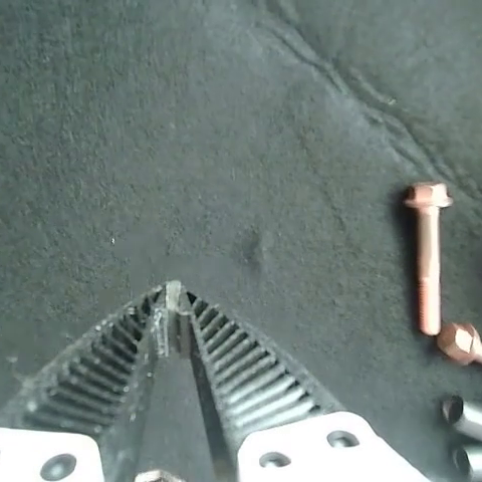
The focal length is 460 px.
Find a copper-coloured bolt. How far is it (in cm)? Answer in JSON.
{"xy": [426, 196], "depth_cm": 20.6}
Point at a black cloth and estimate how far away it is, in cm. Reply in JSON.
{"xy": [104, 150], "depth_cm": 20.1}
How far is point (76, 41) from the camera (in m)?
0.197
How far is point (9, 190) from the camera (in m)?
0.201
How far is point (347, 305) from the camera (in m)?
0.215
